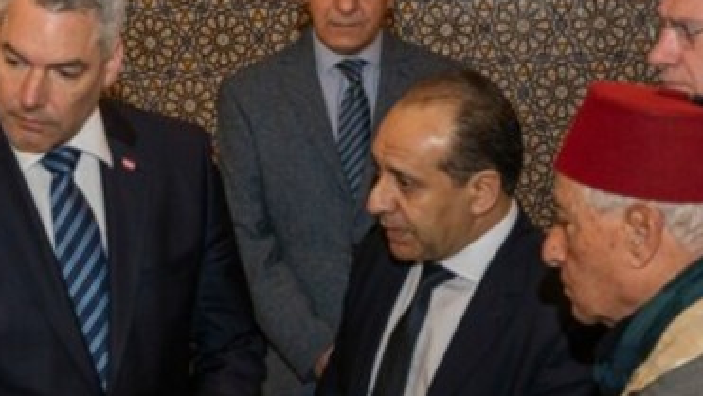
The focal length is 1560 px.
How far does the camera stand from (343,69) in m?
4.14

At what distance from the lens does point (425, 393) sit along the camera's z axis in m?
2.90

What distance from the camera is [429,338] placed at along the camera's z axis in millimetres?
2949

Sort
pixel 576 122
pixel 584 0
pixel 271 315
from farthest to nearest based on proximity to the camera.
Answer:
pixel 584 0
pixel 271 315
pixel 576 122

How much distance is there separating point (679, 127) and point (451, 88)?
30.7 inches

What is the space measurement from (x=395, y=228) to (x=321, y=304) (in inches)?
39.5

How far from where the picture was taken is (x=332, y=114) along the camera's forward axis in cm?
412

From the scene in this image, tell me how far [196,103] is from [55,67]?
3290 millimetres

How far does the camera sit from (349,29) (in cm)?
411

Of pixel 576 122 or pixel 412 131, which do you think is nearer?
pixel 576 122

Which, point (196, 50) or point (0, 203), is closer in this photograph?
point (0, 203)

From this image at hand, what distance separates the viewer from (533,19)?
20.2 ft

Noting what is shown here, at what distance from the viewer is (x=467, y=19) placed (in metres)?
6.15

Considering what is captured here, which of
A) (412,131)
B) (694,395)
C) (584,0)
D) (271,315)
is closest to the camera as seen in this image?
(694,395)

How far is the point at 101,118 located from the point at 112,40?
17 cm

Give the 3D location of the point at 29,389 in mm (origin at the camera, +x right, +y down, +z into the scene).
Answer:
(-631, 374, 3002)

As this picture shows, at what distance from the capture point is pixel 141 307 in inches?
122

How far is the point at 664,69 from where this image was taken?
310 centimetres

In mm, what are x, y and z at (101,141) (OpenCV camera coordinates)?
(-509, -116, 3151)

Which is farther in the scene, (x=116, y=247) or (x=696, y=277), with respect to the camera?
(x=116, y=247)

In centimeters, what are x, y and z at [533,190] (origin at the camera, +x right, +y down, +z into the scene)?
(71, -3, 615)

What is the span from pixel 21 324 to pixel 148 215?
351 mm

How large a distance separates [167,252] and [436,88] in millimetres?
648
